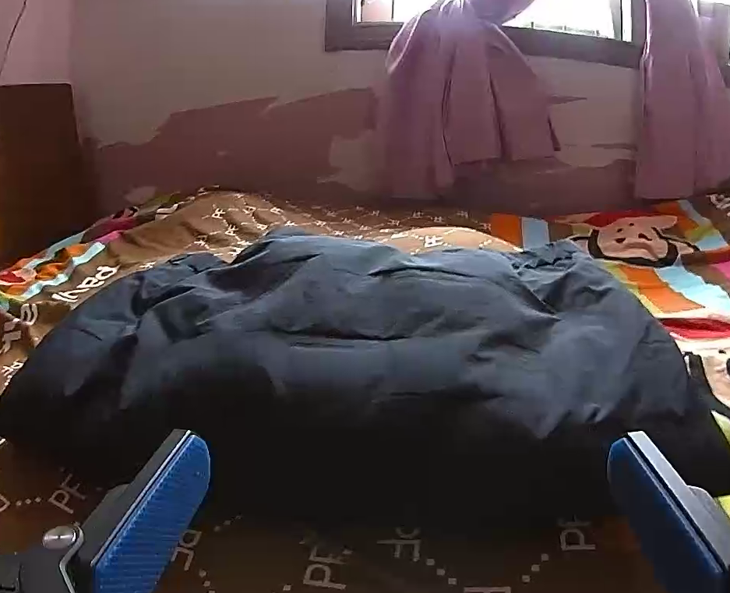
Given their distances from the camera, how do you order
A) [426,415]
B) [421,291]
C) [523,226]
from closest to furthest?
[426,415], [421,291], [523,226]

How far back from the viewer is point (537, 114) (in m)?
1.139

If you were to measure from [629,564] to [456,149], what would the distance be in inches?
42.38

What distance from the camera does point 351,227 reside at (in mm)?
1055

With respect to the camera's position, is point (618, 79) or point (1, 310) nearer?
point (1, 310)

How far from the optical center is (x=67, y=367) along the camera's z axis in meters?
0.307

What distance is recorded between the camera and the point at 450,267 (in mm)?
342

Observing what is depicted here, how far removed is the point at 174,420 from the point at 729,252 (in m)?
1.097

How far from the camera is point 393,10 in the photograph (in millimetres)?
1171

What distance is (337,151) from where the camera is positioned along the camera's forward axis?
1299mm

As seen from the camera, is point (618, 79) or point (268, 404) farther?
point (618, 79)

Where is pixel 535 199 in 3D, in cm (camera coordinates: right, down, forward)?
(46.4, -26.6, 123.4)

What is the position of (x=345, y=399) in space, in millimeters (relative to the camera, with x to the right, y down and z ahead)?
(-11, 55, 253)

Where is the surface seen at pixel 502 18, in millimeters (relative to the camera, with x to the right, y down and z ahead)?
(362, -767, 1115)

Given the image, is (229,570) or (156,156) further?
(156,156)

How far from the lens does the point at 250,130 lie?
4.298 feet

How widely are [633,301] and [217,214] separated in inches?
34.83

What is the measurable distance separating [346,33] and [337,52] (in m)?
0.061

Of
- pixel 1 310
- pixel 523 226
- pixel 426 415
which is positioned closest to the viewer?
pixel 426 415

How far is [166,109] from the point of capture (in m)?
1.314

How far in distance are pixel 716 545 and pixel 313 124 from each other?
4.424ft

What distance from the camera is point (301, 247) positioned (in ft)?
1.242

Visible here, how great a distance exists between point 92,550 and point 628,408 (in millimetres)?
258
